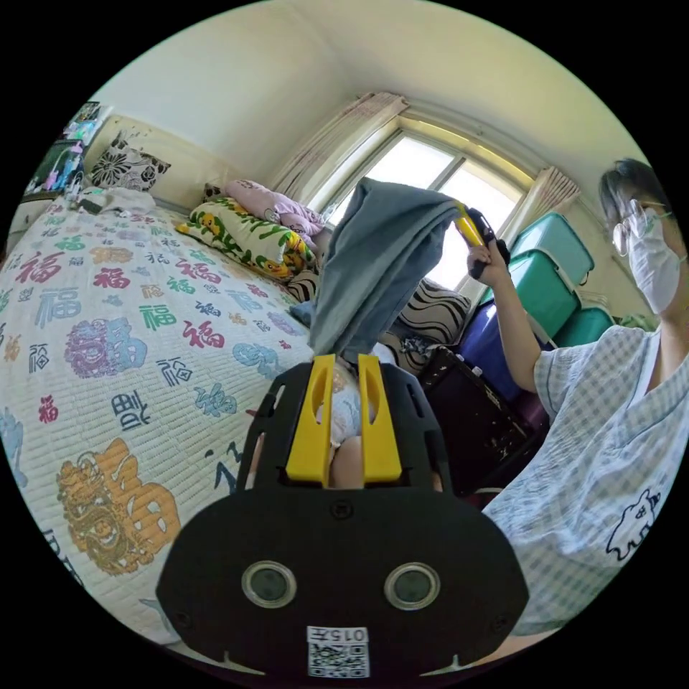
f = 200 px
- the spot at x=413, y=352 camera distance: 1.250 m.
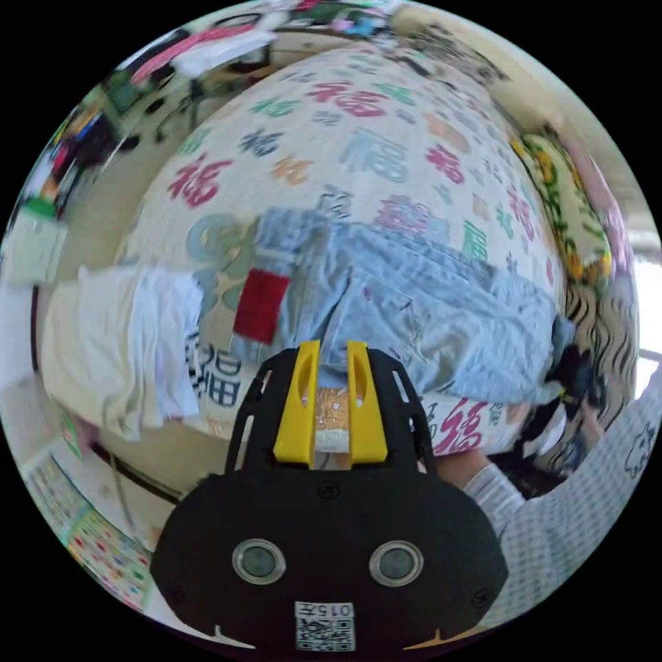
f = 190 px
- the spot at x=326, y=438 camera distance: 0.358 m.
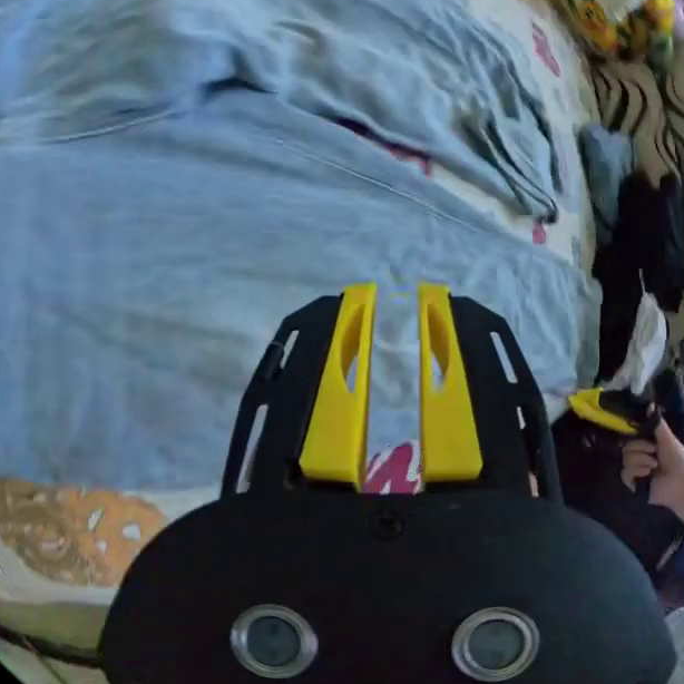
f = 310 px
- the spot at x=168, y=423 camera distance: 0.232 m.
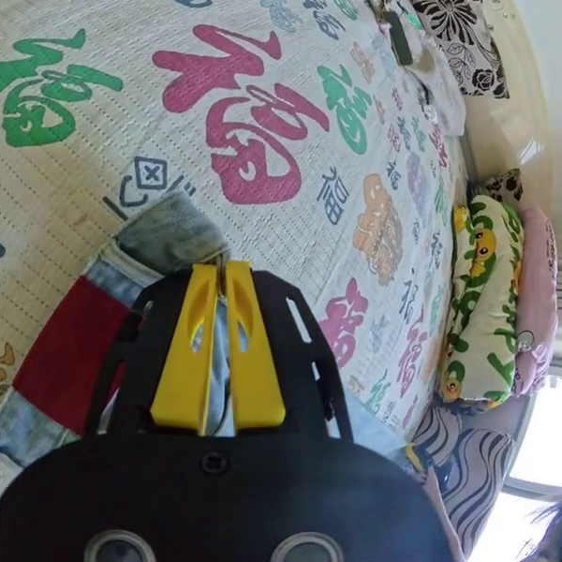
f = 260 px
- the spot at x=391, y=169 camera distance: 0.560 m.
